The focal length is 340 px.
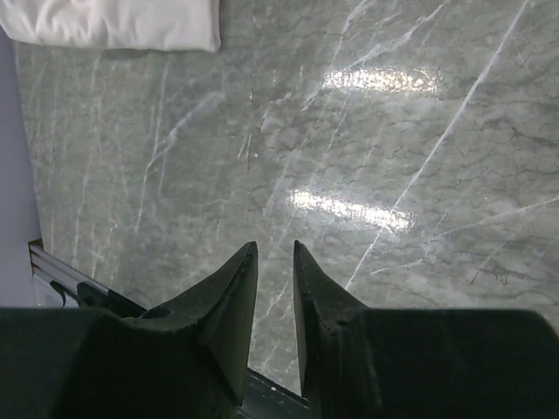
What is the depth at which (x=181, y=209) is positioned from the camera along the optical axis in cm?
41.5

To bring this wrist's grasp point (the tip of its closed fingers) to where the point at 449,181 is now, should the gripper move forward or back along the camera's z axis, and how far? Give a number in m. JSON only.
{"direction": "forward", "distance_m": 0.099}

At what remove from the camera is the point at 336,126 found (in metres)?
0.286

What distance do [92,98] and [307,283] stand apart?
493mm

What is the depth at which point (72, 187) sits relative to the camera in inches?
21.72

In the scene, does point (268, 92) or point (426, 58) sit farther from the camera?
point (268, 92)

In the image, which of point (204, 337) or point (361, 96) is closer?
point (204, 337)

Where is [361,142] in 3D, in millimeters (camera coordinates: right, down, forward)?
(61, -53, 277)

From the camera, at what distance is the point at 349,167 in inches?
11.30

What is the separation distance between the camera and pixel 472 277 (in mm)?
253

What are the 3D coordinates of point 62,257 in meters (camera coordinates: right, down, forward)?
(-0.414, 0.091, 0.629)

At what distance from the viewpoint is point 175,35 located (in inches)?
14.04

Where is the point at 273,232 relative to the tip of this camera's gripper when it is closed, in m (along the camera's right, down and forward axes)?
(-0.007, 0.006, 0.197)

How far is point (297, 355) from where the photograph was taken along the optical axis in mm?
364

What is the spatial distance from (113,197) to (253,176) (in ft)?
0.858

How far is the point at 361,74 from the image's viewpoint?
0.266 metres

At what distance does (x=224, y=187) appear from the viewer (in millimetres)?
369

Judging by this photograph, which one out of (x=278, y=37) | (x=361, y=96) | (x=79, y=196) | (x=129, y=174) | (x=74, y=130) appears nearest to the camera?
(x=361, y=96)

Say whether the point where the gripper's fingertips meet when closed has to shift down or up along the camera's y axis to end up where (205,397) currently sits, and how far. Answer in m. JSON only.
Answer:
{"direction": "down", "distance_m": 0.022}

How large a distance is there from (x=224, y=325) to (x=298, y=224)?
0.242 metres

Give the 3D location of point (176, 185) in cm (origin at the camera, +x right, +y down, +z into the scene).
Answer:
(-13.1, -2.7, 41.0)

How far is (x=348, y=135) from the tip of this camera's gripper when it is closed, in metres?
0.164

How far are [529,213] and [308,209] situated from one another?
16.9 centimetres

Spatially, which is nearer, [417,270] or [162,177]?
[417,270]

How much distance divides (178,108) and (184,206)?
0.113 metres

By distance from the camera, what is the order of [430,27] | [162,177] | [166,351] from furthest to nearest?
1. [162,177]
2. [430,27]
3. [166,351]

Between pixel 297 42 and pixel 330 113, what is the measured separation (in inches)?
2.64
